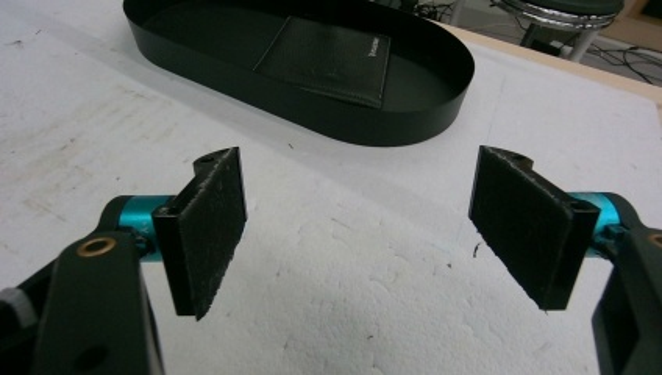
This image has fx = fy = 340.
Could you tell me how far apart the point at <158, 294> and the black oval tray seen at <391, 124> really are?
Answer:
Approximately 158 mm.
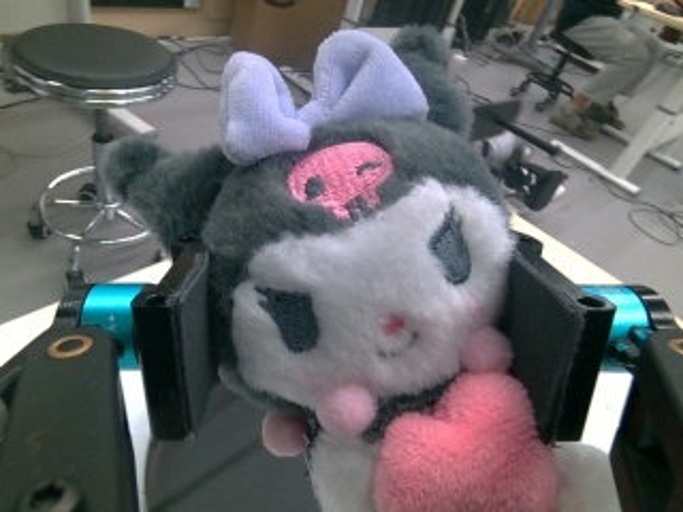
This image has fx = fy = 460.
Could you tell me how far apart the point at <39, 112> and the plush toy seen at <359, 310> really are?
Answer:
Approximately 1914 mm.
